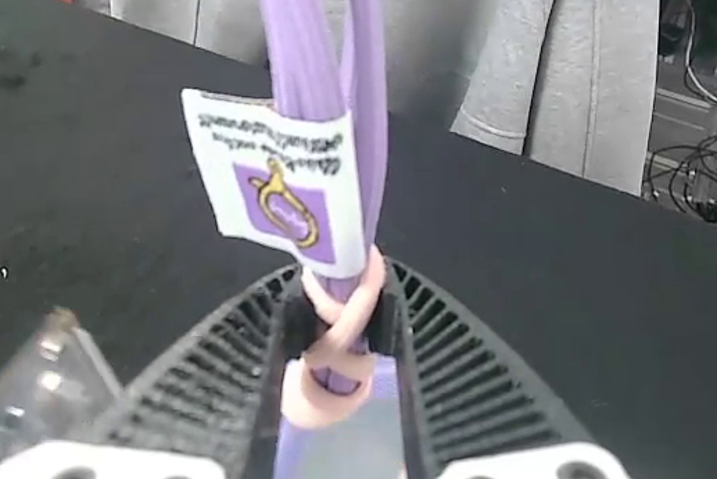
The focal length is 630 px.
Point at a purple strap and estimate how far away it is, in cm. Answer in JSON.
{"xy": [315, 89], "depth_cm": 11.1}
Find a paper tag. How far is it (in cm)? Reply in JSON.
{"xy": [278, 175], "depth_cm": 11.5}
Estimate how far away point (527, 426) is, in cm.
9.1
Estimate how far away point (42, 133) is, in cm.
54.8
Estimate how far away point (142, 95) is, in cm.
57.4
